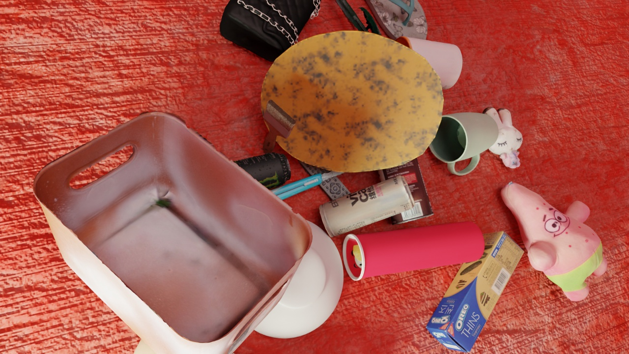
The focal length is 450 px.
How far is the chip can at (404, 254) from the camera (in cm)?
71.6
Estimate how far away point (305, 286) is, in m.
0.611
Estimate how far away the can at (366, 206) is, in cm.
67.9
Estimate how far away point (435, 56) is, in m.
0.749
